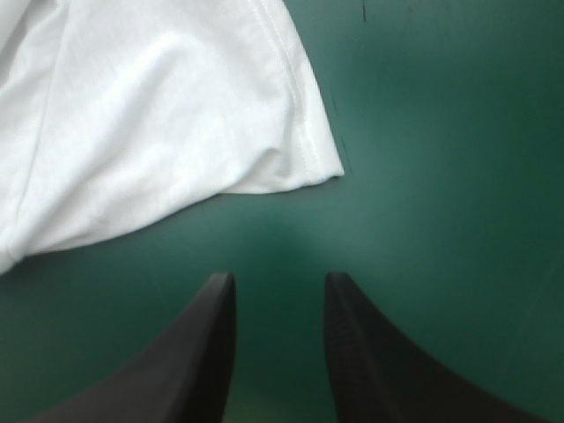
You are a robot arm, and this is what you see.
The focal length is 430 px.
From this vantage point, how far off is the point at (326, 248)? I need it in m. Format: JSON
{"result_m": 0.219}
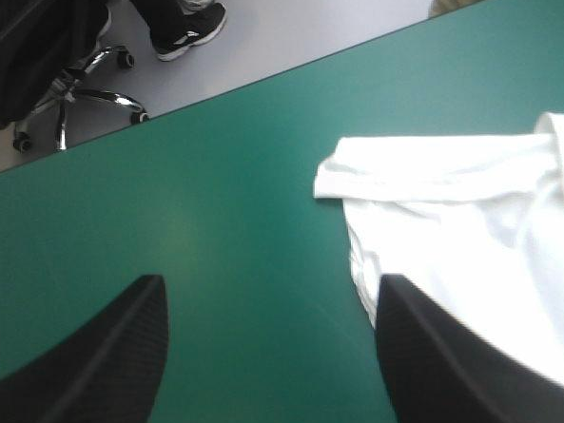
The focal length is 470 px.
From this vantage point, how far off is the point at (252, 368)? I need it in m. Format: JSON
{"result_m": 0.359}
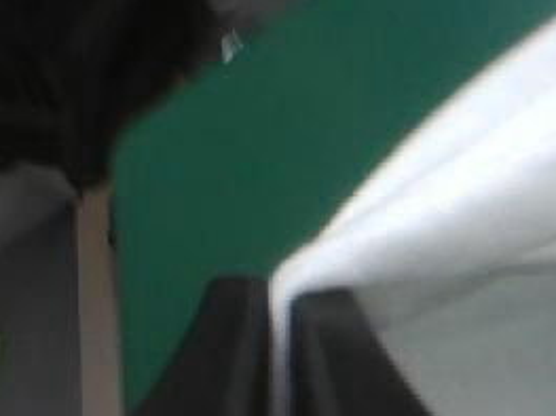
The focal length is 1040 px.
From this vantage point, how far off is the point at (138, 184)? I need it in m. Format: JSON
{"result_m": 0.788}
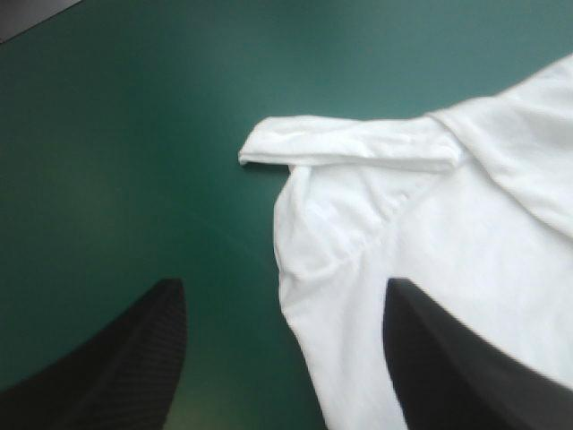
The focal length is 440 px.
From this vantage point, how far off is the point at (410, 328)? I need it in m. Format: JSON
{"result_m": 0.097}
